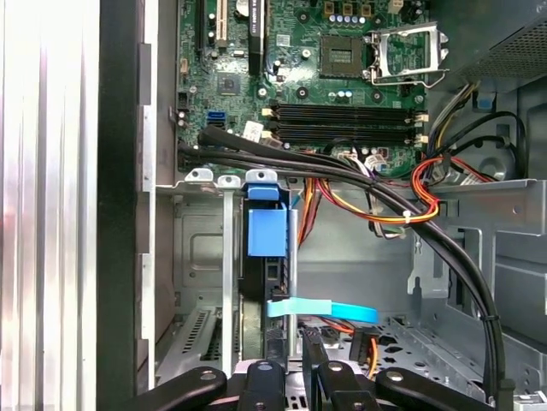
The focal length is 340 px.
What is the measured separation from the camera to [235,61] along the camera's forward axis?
0.326m

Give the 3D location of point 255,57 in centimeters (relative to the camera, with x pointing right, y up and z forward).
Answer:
(-1.4, 12.2, 27.1)

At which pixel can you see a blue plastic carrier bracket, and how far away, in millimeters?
(265,229), 188 millimeters

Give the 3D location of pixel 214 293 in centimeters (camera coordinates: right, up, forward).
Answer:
(-6.0, -8.4, 33.8)

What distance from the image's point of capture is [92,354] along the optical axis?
33.5 centimetres

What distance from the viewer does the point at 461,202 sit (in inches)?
11.12

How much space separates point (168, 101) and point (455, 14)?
269 millimetres

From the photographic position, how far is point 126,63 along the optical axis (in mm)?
167

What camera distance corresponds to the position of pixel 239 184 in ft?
0.611

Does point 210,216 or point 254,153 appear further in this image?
point 210,216

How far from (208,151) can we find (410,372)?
21.3 cm

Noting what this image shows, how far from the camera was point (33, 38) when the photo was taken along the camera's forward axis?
32.8cm

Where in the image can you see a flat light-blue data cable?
(320, 311)

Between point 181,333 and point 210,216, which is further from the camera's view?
point 210,216

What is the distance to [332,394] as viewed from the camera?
0.093 m

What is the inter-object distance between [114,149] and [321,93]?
224mm

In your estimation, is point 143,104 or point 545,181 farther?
point 545,181

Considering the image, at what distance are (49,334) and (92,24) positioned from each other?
311 millimetres

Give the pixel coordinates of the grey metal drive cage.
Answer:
[202,257]

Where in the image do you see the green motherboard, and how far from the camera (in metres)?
[290,60], 0.330 metres

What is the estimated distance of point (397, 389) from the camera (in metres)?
0.101
